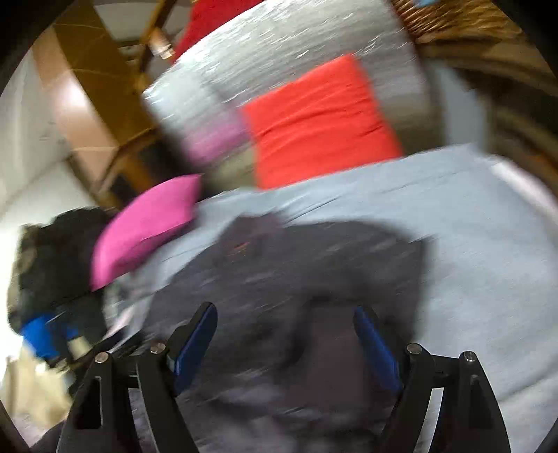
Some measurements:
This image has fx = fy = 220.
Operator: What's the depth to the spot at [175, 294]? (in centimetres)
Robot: That's 36.7 centimetres.
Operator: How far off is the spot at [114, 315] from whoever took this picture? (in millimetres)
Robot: 505 millimetres, roughly.
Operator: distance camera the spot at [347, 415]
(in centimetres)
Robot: Maybe 12.0 centimetres.
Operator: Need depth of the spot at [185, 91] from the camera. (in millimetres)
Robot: 557 millimetres or so.
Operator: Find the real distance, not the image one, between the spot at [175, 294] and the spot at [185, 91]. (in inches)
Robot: Roughly 26.6 inches in a straight line.
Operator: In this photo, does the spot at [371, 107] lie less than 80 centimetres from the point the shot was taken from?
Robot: Yes.
